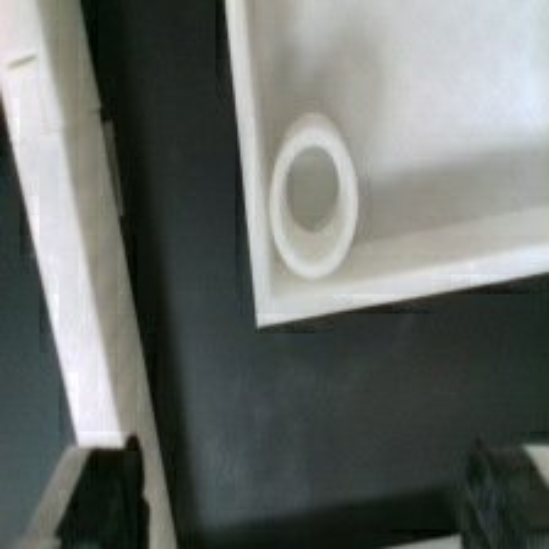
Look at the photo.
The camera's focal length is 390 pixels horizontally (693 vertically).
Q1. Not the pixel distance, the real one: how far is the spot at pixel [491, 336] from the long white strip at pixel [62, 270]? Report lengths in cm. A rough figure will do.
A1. 19 cm.

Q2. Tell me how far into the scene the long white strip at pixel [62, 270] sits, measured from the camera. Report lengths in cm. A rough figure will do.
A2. 16 cm.

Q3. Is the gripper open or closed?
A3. Wide open

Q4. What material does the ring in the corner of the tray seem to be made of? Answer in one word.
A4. Plastic

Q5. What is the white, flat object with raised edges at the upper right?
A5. A shallow white tray

